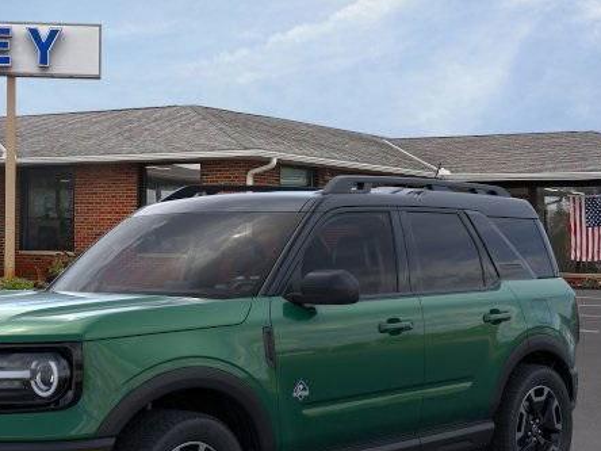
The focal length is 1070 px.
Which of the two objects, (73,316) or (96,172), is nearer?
(73,316)

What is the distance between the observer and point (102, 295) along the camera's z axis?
5379 mm

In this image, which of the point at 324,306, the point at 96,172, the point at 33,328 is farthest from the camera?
the point at 96,172

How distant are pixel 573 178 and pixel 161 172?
475 inches

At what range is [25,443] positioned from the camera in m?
4.22

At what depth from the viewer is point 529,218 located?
7.41 meters

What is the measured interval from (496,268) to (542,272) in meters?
0.63

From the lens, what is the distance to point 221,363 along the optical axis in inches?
188

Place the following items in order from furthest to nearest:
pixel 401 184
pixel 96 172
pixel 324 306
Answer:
pixel 96 172, pixel 401 184, pixel 324 306

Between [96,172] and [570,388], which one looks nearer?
[570,388]

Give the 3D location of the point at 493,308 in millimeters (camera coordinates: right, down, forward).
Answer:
(1142, 492, 6440)

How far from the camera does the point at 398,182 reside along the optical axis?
6516 millimetres

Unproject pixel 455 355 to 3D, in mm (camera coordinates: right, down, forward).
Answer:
(872, 734, 6094)

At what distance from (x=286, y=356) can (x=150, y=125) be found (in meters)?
25.6

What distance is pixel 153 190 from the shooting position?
27295 mm

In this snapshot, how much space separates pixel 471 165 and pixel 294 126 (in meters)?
5.66

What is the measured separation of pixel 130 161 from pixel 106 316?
905 inches

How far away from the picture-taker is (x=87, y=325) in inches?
173

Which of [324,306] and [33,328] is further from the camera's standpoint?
[324,306]

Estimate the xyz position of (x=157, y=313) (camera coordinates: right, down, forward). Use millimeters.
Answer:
(-629, 388, 4679)

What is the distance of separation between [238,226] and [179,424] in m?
1.41

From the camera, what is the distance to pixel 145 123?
30.4m

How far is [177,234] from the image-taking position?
5.85 metres
